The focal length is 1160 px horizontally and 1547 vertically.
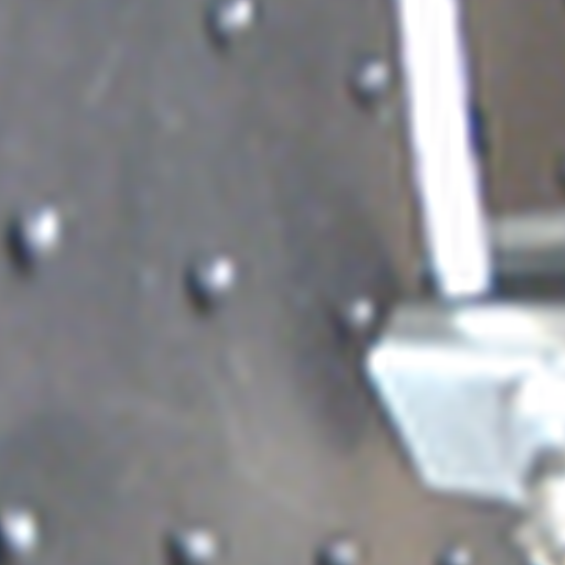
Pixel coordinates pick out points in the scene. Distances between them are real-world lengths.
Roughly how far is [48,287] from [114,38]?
0.02 m

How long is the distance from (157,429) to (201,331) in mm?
11

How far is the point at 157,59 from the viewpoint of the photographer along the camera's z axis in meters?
0.14

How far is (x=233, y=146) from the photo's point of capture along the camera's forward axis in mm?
142

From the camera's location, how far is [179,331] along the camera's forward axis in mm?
136

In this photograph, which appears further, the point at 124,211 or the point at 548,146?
the point at 548,146

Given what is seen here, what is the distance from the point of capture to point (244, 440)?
0.468ft

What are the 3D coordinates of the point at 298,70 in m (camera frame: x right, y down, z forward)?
(0.002, -0.021, 0.150)

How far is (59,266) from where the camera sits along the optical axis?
0.12m

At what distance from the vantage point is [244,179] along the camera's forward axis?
0.14 m

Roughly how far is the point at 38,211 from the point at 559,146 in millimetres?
98

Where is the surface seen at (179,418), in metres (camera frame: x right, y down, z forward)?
(-0.012, 0.012, 0.136)

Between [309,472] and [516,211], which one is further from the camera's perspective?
[516,211]

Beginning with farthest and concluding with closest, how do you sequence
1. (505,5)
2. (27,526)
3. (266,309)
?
(505,5), (266,309), (27,526)

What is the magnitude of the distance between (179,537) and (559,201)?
85mm

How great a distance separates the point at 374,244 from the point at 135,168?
4.0 cm

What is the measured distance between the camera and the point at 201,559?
13.8 cm

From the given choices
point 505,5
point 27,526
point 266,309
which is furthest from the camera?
point 505,5

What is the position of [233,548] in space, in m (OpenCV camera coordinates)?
(-0.006, 0.025, 0.141)

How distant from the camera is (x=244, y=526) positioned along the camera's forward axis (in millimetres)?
142

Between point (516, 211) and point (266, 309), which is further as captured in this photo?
point (516, 211)

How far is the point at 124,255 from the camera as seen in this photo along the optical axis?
13.1 centimetres
